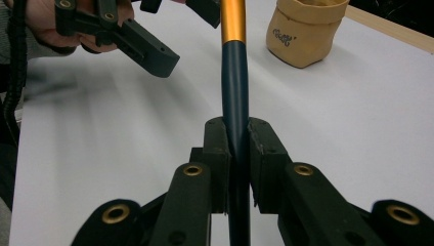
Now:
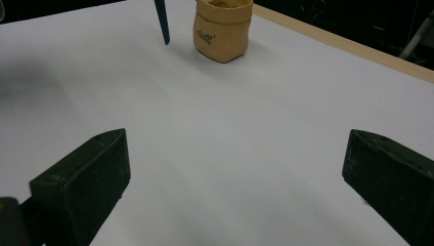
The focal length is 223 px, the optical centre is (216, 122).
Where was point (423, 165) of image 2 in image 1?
on the gripper
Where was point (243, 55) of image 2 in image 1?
[321, 61]
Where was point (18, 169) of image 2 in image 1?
[89, 164]
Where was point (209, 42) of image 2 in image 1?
[287, 43]
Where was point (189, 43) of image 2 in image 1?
[261, 42]
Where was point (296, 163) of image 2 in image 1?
hidden
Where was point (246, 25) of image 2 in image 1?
[335, 26]
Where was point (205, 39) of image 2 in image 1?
[282, 40]
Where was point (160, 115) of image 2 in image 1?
hidden
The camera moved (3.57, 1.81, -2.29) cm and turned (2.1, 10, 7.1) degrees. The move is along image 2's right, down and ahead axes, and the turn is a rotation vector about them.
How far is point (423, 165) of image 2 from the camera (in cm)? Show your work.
Same point in image 1: it moves with the camera, so can't triangulate
Depth by eye ≈ 6.0 cm
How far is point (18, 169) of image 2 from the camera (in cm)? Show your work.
Same point in image 1: (89, 164)
Lens distortion: small
With the camera's turn undone = (89, 164) rotated by (-2.1, -10, -7.1) degrees = (38, 199)
Shift in y = 199 - 169 = 30 px
Pixels from centre = 199 - 122 = 77 px
Depth = (focal length * move down - pixels from centre * move ahead) / shift = (223 * 1.81 - 77 * (-2.29)) / 30 = (403.63 - (-176.33)) / 30 = 579.96 / 30 = 19.3 cm
